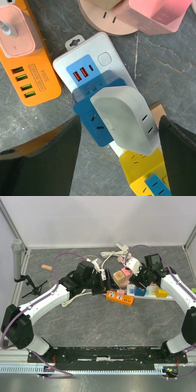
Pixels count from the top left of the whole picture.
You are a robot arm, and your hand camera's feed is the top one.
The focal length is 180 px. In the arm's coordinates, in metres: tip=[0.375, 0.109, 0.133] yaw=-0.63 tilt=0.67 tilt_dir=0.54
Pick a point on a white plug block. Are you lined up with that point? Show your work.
White plug block: at (125, 119)
Spot straight below the gripper: (119, 118)
Offset right in the image: about 0.002 m
Offset up in the image: about 0.002 m
Image right, in the arm's axes = (cos(yaw), sin(yaw)) = (cos(-0.63), sin(-0.63)) = (0.808, -0.589)
Image up, in the arm's axes = (-sin(yaw), cos(yaw)) = (0.589, 0.808)
Move = offset right * image right + offset up * image up = 0.002 * (0.808, -0.589) + 0.002 * (0.589, 0.808) = (0.003, 0.000) m
Target = tip + move = (0.375, 0.109) + (0.003, 0.000) = (0.378, 0.109) m
Length of the move = sqrt(0.003^2 + 0.000^2) = 0.003 m
Lined up (within 0.02 m)? 0.003 < 0.02, so yes
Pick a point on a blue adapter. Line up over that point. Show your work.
Blue adapter: at (92, 119)
Spot straight below the gripper: (119, 118)
Offset right in the image: about -0.018 m
Offset up in the image: about -0.012 m
Image right, in the arm's axes = (cos(yaw), sin(yaw)) = (cos(-0.63), sin(-0.63)) = (0.808, -0.589)
Image up, in the arm's axes = (-sin(yaw), cos(yaw)) = (0.589, 0.808)
Move = offset right * image right + offset up * image up = -0.018 * (0.808, -0.589) + (-0.012) * (0.589, 0.808) = (-0.022, 0.001) m
Target = tip + move = (0.375, 0.109) + (-0.022, 0.001) = (0.353, 0.110) m
Length of the move = sqrt((-0.022)^2 + 0.001^2) = 0.022 m
Lined up to begin with (within 0.02 m)? 0.022 >= 0.02, so no
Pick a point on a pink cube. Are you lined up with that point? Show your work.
Pink cube: at (157, 14)
Spot straight below the gripper: (119, 118)
Offset right in the image: about 0.035 m
Offset up in the image: about 0.084 m
Image right, in the arm's axes = (cos(yaw), sin(yaw)) = (cos(-0.63), sin(-0.63)) = (0.808, -0.589)
Image up, in the arm's axes = (-sin(yaw), cos(yaw)) = (0.589, 0.808)
Move = offset right * image right + offset up * image up = 0.035 * (0.808, -0.589) + 0.084 * (0.589, 0.808) = (0.078, 0.047) m
Target = tip + move = (0.375, 0.109) + (0.078, 0.047) = (0.453, 0.156) m
Length of the move = sqrt(0.078^2 + 0.047^2) = 0.091 m
Lined up (within 0.02 m)? 0.091 >= 0.02, so no
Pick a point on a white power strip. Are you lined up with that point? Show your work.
White power strip: at (92, 49)
Spot straight below the gripper: (119, 118)
Offset right in the image: about -0.006 m
Offset up in the image: about 0.056 m
Image right, in the arm's axes = (cos(yaw), sin(yaw)) = (cos(-0.63), sin(-0.63)) = (0.808, -0.589)
Image up, in the arm's axes = (-sin(yaw), cos(yaw)) = (0.589, 0.808)
Move = offset right * image right + offset up * image up = -0.006 * (0.808, -0.589) + 0.056 * (0.589, 0.808) = (0.028, 0.049) m
Target = tip + move = (0.375, 0.109) + (0.028, 0.049) = (0.403, 0.158) m
Length of the move = sqrt(0.028^2 + 0.049^2) = 0.056 m
Lined up (within 0.02 m)? 0.056 >= 0.02, so no
